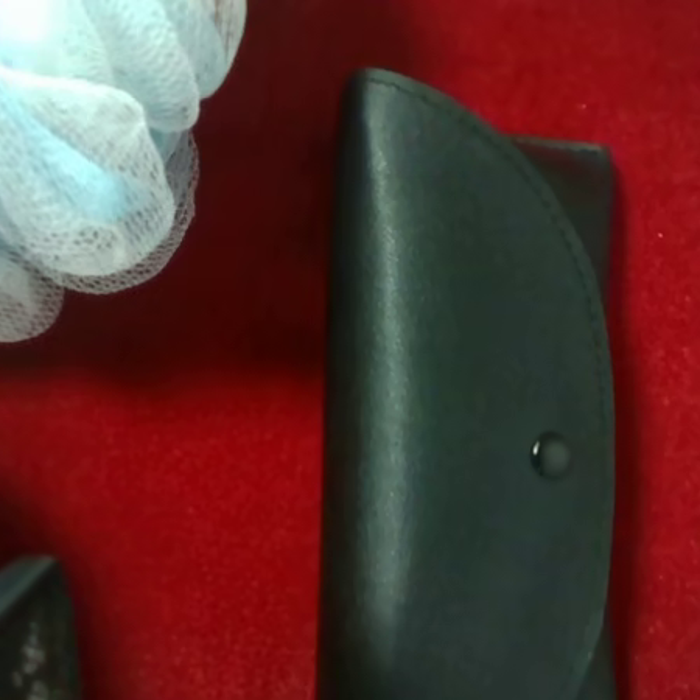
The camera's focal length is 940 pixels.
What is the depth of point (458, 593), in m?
0.199
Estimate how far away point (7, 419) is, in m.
0.233
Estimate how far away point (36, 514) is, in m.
0.230
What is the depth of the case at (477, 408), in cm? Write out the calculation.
Actual span ~ 6.5 cm
Opposite edges: (327, 408), (613, 408)
Apparent span = 613 - 327 = 286 px
Distance = focal length * actual span / apparent span = 940 * 6.5 / 286 = 21.4 cm
